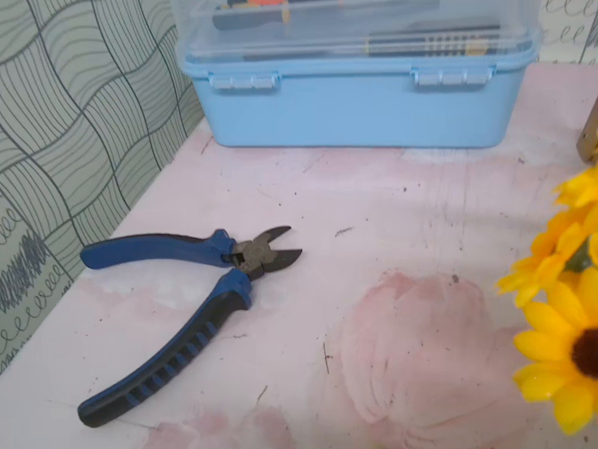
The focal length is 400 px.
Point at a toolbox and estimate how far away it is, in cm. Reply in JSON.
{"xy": [356, 37], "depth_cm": 28.5}
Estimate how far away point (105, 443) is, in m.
0.205
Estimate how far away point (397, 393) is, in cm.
20.7
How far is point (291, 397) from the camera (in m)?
0.211
